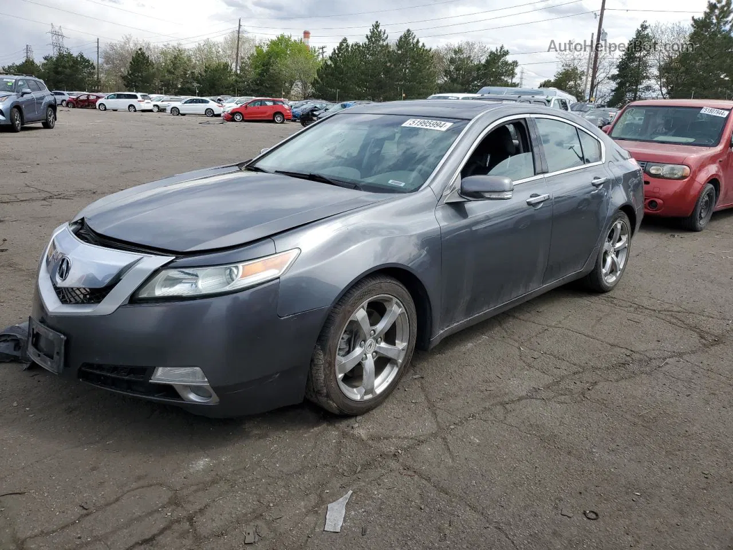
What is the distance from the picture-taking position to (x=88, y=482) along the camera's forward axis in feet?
8.73

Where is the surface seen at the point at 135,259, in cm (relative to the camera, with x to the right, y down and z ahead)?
(-102, -7, 278)

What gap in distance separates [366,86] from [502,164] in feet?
230

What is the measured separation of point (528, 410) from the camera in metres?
3.47

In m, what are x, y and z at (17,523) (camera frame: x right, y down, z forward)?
(-1.33, 0.94, 2.39)

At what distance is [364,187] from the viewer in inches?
144

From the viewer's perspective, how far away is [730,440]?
3234 millimetres

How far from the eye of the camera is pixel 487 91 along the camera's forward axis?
24.6 meters

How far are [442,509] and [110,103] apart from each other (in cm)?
5278

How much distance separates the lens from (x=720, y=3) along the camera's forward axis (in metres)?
65.1

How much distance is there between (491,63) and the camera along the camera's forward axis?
230 feet

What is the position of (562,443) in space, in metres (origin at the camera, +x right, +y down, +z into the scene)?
(0.98, 0.84, 3.15)

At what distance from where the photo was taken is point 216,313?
2660mm

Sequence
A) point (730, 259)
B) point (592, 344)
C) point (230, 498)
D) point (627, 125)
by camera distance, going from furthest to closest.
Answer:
1. point (627, 125)
2. point (730, 259)
3. point (592, 344)
4. point (230, 498)

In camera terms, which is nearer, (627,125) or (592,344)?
(592,344)

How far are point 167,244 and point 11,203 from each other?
264 inches

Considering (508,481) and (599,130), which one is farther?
(599,130)

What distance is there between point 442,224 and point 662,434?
1.59 m

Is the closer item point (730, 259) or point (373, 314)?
point (373, 314)

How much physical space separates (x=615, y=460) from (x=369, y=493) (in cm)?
123

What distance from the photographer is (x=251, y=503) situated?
2.58 m

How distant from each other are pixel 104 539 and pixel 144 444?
2.17 ft

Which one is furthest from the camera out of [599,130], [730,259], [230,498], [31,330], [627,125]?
[627,125]
